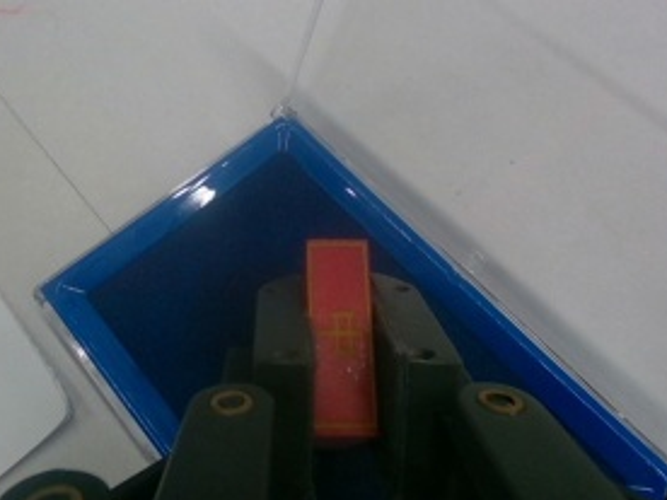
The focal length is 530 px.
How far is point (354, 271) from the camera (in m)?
0.094
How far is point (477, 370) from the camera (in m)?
0.123
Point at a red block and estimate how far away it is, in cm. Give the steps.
Pixel: (334, 257)
Endpoints: (336, 239), (346, 444)
Size in pixels = sqrt((346 - 336)**2 + (444 - 239)**2) = 205 px
Physical size ~ 3.6 cm
Distance from the camera = focal length * physical size / size in pixels = 530 * 3.6 / 205 = 9.3 cm
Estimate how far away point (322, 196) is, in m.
0.141
